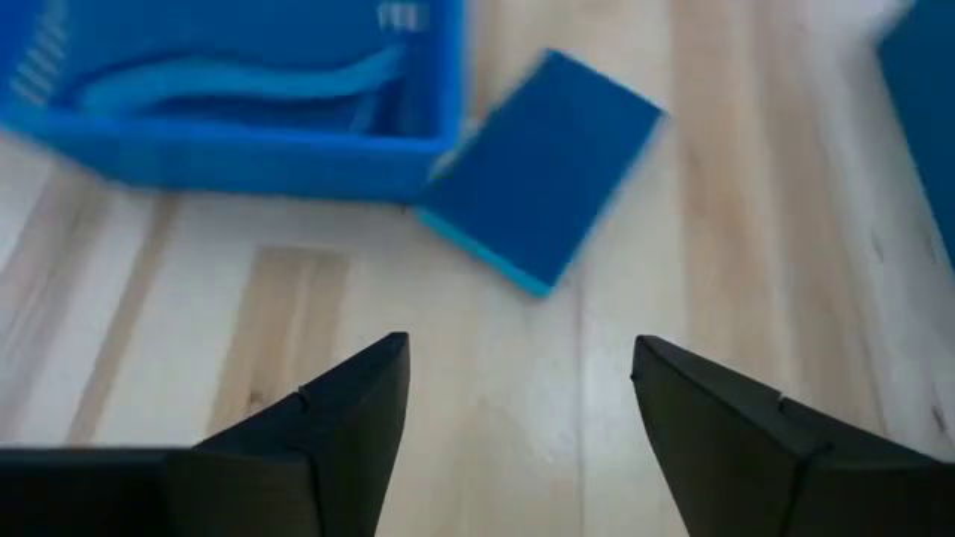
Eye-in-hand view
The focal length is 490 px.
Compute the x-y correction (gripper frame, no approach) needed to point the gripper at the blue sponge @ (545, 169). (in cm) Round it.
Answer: You'd move 2 centimetres right and 2 centimetres up.
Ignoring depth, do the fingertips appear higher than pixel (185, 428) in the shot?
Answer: Yes.
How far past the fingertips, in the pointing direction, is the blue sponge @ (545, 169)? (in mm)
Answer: About 116 millimetres.
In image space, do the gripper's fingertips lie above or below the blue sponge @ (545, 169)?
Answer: In the picture, the gripper's fingertips are below the blue sponge @ (545, 169).
